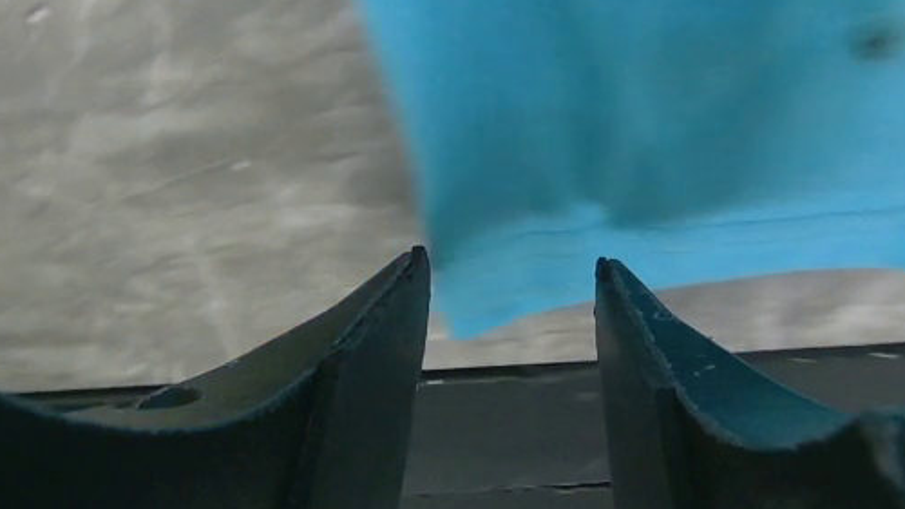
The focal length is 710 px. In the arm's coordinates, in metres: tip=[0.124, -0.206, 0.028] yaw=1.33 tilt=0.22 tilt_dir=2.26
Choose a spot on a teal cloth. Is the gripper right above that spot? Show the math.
Teal cloth: pixel (719, 9)
Spot straight below the gripper: (503, 213)
Gap right in the image ≈ 0.042 m
Gap up in the image ≈ 0.051 m
Image right, in the arm's axes = (cos(yaw), sin(yaw)) = (cos(1.33), sin(1.33)) = (0.238, 0.971)
Image up, in the arm's axes = (-sin(yaw), cos(yaw)) = (-0.971, 0.238)
Move = gap right × image right + gap up × image up = 0.042 × (0.238, 0.971) + 0.051 × (-0.971, 0.238) = (-0.040, 0.053) m
Target = tip + move = (0.124, -0.206) + (-0.040, 0.053) = (0.084, -0.153) m
Length of the move = √((-0.040)² + 0.053²) = 0.066 m
Lined up (within 0.02 m)? 0.066 ≥ 0.02, so no
